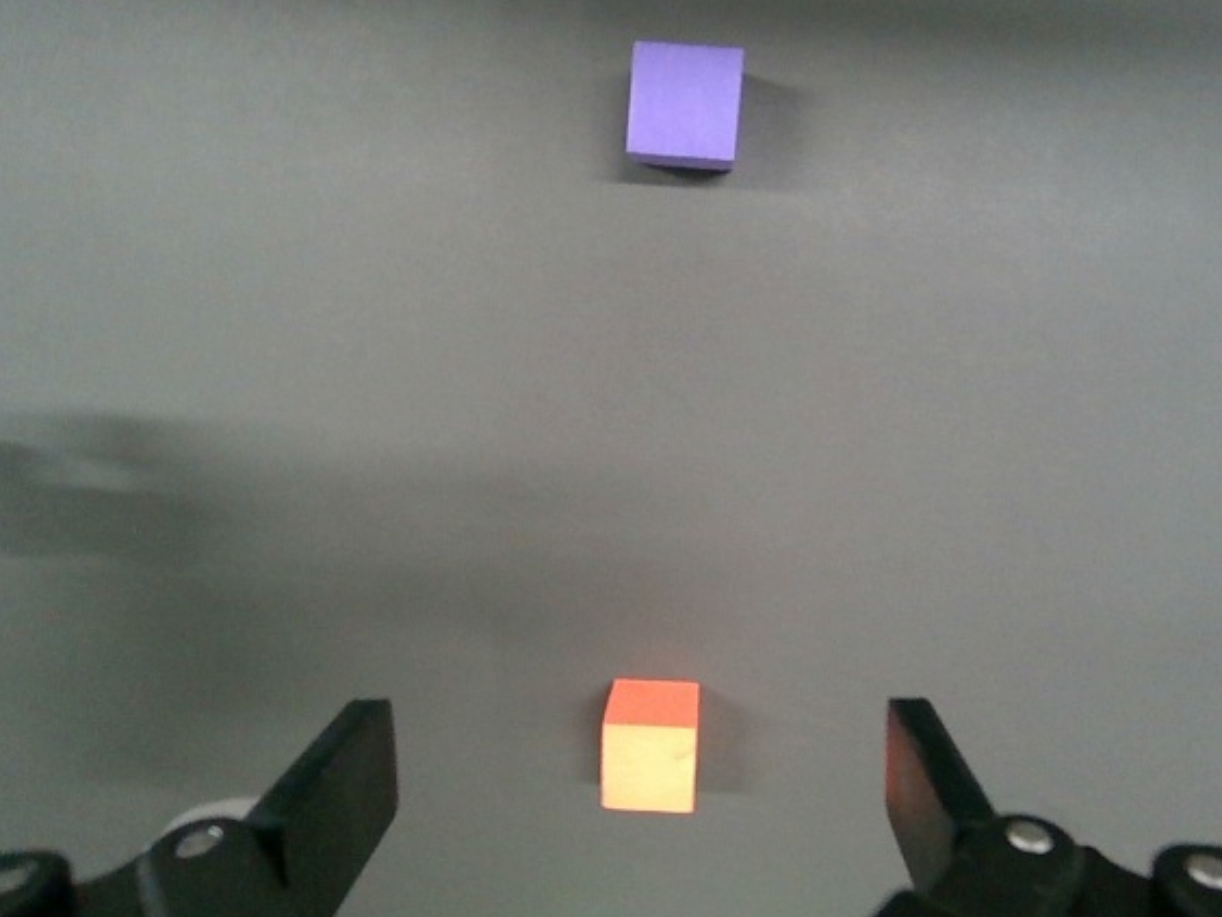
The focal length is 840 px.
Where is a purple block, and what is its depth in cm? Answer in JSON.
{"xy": [685, 102], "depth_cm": 46.8}
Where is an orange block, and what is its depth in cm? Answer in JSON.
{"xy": [648, 746], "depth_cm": 54.1}
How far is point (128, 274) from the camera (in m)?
0.556
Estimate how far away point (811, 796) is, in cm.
60.9
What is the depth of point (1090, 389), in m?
0.544
